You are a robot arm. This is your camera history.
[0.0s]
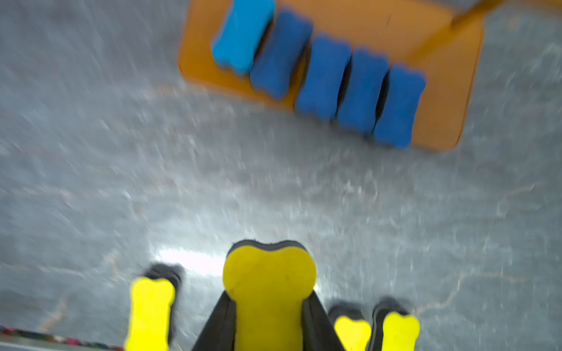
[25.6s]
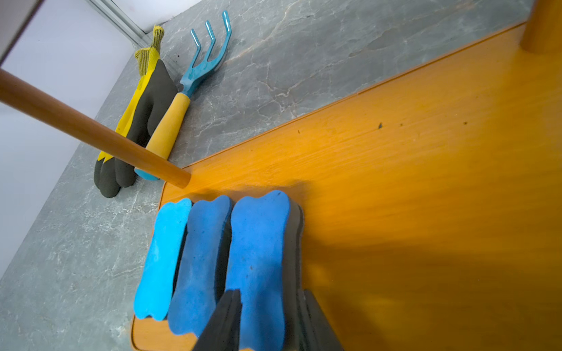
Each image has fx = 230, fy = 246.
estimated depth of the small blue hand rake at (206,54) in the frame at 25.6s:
301 millimeters.
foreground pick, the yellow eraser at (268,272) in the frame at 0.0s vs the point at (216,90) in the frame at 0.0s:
The yellow eraser at (268,272) in the frame at 0.0s.
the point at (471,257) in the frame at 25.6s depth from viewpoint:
94 millimeters.
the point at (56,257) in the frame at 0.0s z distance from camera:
206 millimeters.
